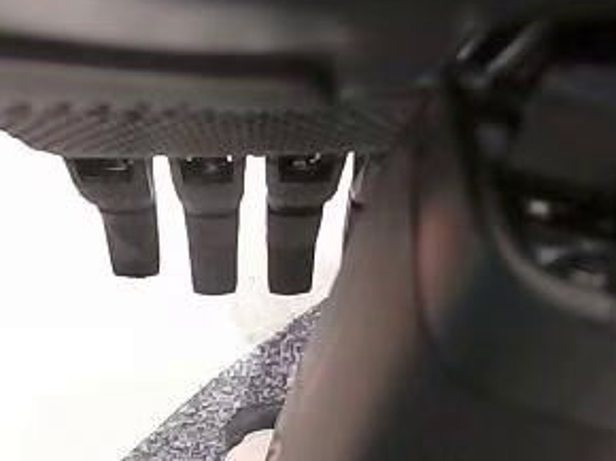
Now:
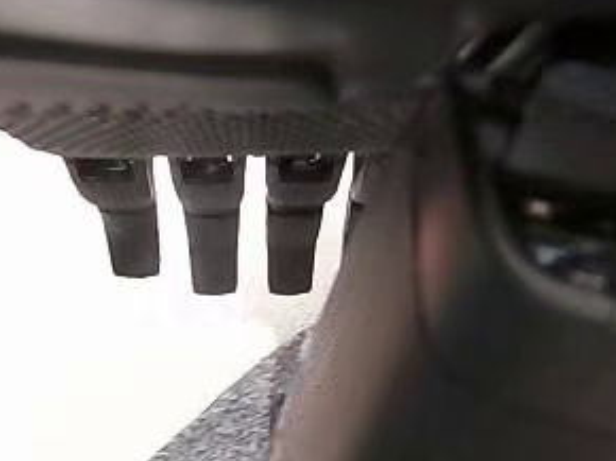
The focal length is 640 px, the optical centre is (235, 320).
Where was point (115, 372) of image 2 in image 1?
[73, 386]
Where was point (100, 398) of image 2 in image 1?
[57, 412]
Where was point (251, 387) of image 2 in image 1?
[208, 401]
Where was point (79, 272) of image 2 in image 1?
[38, 287]
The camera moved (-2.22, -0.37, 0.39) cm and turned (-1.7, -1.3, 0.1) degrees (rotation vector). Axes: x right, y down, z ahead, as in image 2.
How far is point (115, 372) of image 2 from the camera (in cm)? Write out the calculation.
Same point in image 1: (73, 386)
Lens distortion: small
Corrected for the turn = (73, 386) rotated by (1.7, 1.3, -0.1) degrees = (89, 367)
Parallax in x = 89 - 115 = -26 px
Pixels from centre = 89 - 235 = -146 px
Depth = (focal length * move right - pixels from centre * move ahead) / parallax = (640 * (-2.22) - (-146) * 0.39) / (-26) = (-1420.8 - (-56.94)) / (-26) = -1363.86 / (-26) = 52.5 cm
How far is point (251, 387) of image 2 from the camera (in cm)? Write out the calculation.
Same point in image 1: (208, 401)
Lens distortion: small
Corrected for the turn = (208, 401) rotated by (1.7, 1.3, -0.1) degrees = (223, 382)
Parallax in x = 223 - 251 = -28 px
Pixels from centre = 223 - 235 = -12 px
Depth = (focal length * move right - pixels from centre * move ahead) / parallax = (640 * (-2.22) - (-12) * 0.39) / (-28) = (-1420.8 - (-4.68)) / (-28) = -1416.12 / (-28) = 50.6 cm
